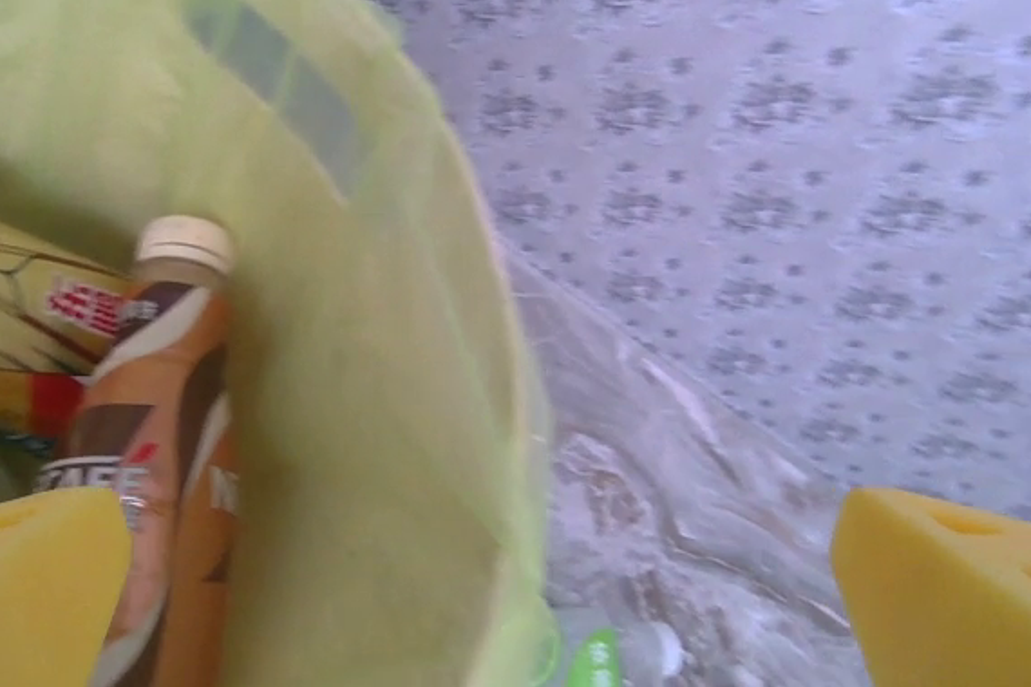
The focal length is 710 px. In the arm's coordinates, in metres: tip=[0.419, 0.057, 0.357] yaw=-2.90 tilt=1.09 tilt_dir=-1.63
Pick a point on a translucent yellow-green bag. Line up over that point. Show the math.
Translucent yellow-green bag: pixel (120, 47)
Where the gripper would land: (222, 622)
Offset right in the image: about -0.072 m
Offset up in the image: about 0.156 m
Image right, in the arm's axes = (cos(yaw), sin(yaw)) = (cos(-2.90), sin(-2.90)) = (-0.971, -0.239)
Image up, in the arm's axes = (-sin(yaw), cos(yaw)) = (0.239, -0.971)
Move = offset right * image right + offset up * image up = -0.072 * (-0.971, -0.239) + 0.156 * (0.239, -0.971) = (0.107, -0.134) m
New position = tip + move = (0.419, 0.057) + (0.107, -0.134) = (0.526, -0.077) m
Distance to move = sqrt(0.107^2 + (-0.134)^2) = 0.171 m
Lined up to begin with (within 0.02 m)? 0.171 >= 0.02, so no
